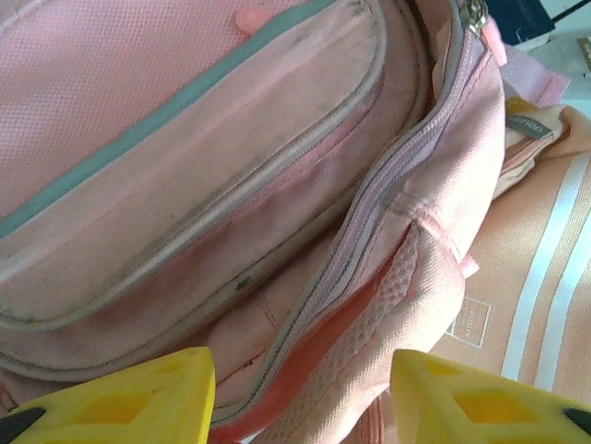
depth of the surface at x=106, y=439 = 5.8 centimetres
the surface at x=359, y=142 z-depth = 16.3 centimetres
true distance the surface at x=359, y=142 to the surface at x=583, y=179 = 10.3 centimetres
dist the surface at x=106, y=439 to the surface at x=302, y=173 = 11.8 centimetres
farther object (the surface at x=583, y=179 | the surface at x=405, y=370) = The surface at x=583, y=179
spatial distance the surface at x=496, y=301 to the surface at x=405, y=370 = 11.8 centimetres
